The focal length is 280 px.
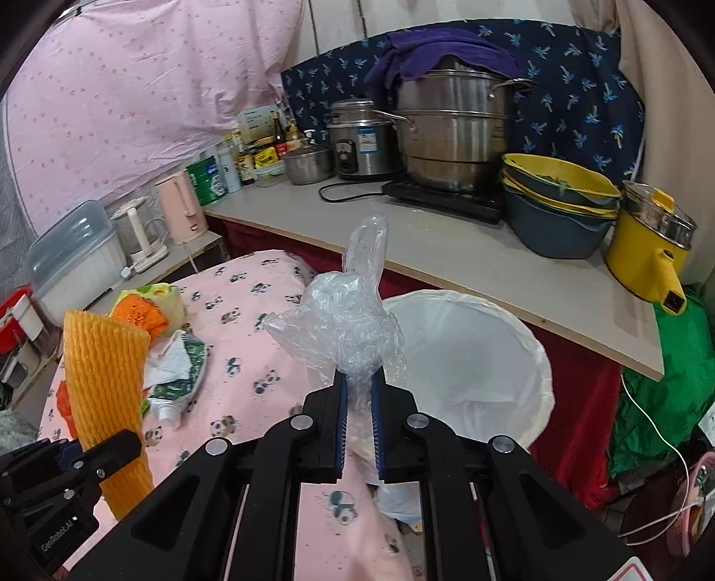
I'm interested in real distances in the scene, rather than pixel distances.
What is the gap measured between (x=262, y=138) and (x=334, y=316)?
1.292 metres

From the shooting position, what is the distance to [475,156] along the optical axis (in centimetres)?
45.7

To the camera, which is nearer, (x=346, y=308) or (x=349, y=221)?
(x=346, y=308)

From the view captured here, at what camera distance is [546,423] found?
0.685ft

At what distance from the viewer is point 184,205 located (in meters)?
0.746

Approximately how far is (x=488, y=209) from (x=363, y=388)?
0.478m

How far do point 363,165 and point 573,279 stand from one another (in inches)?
24.72

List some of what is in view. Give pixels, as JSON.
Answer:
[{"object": "crumpled clear bag", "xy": [349, 322]}]

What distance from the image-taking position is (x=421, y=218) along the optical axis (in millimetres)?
545

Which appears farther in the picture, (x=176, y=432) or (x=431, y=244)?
(x=431, y=244)

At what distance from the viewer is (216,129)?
0.928 metres

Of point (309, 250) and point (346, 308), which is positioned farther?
point (309, 250)

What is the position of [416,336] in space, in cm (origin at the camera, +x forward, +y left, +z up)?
(40.8, -8.5, -5.4)

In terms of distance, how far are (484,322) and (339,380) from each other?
30.3 centimetres

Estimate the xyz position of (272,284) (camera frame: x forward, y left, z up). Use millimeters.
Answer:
(461, 150, 28)

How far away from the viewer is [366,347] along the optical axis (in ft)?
0.376

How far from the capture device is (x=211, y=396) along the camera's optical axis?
300mm

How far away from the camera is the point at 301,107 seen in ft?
3.509
